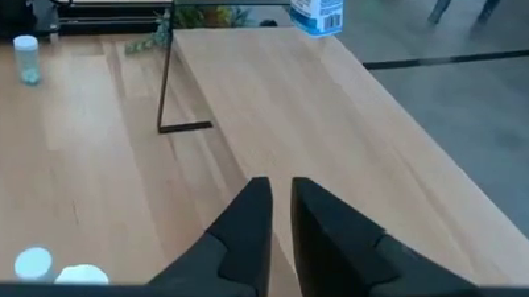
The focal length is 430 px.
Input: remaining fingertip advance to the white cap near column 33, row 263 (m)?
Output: 0.170 m
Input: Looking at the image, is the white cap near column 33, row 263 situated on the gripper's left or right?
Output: left
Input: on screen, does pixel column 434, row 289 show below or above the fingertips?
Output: below
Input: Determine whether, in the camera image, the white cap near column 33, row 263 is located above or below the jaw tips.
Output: below
